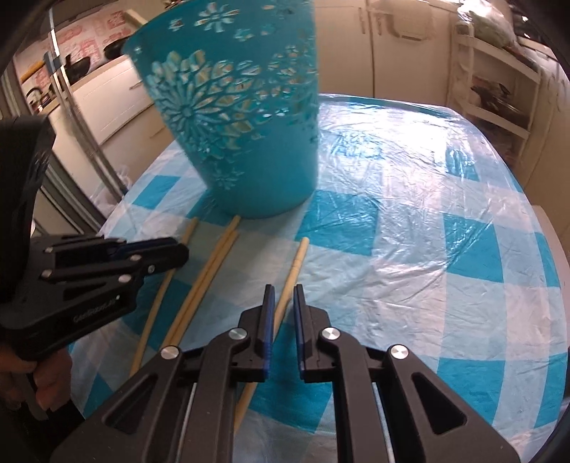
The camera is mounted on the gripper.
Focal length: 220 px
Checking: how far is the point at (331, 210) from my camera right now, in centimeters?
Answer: Around 16.6 cm.
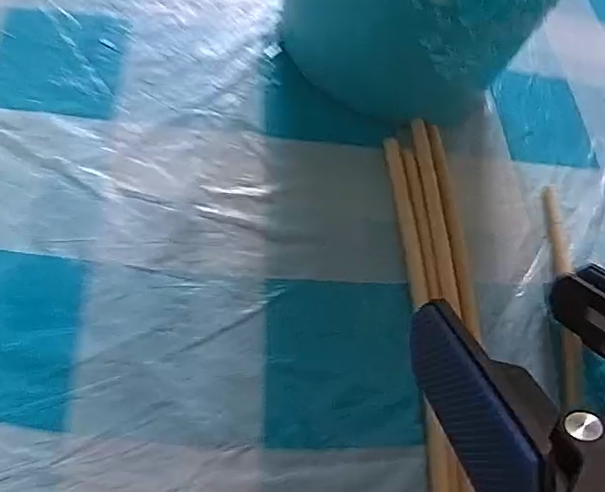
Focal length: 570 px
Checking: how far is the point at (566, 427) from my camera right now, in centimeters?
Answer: Around 7.8 cm.
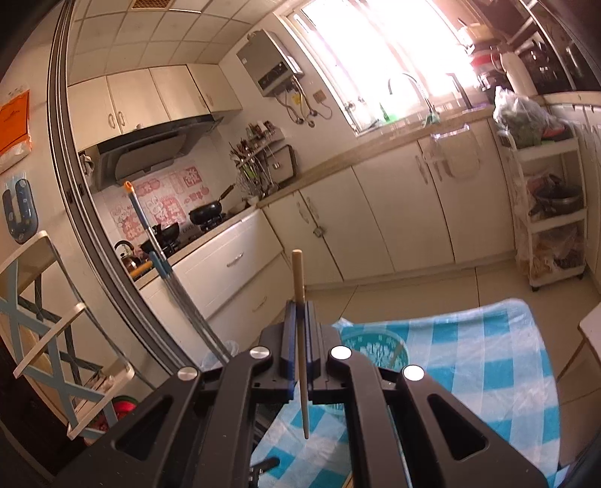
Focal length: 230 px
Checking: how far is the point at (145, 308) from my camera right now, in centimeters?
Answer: Around 42.2 cm.
